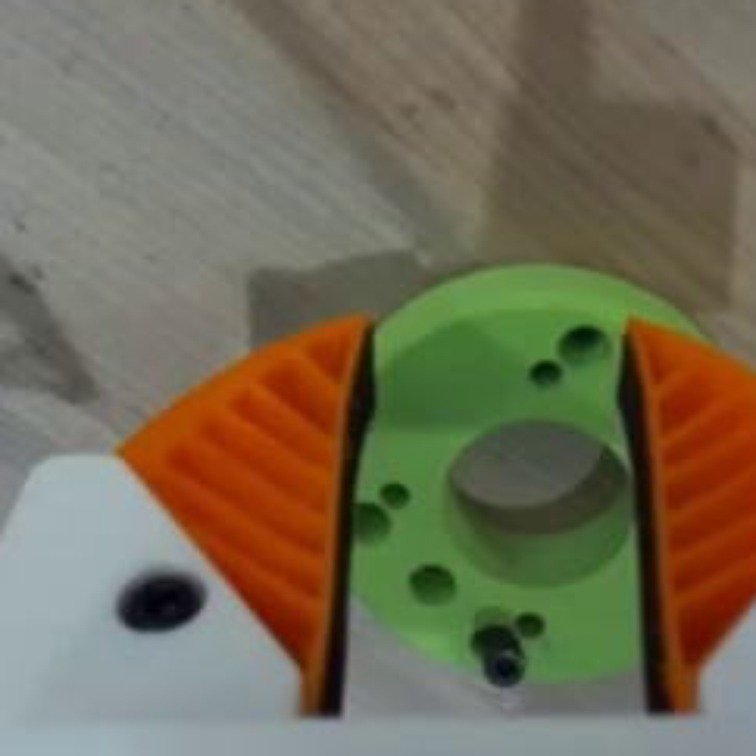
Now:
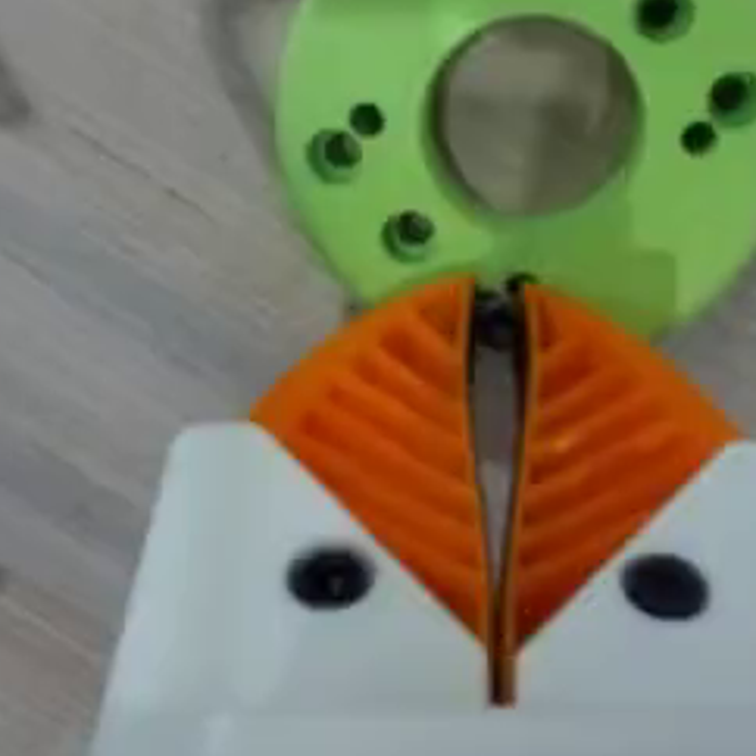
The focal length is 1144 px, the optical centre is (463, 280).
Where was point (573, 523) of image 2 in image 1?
on the gripper
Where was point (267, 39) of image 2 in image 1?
hidden
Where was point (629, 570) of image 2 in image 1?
on the gripper
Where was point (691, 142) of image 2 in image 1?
hidden
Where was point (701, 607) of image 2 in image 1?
on the gripper
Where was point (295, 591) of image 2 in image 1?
on the gripper
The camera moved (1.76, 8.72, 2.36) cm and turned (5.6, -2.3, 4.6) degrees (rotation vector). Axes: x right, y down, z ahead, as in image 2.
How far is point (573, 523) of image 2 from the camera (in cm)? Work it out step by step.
In image 1: it moves with the camera, so can't triangulate
Depth ≈ 15.5 cm
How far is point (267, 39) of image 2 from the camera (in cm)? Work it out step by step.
In image 1: hidden, so can't triangulate
Depth ≈ 21.7 cm
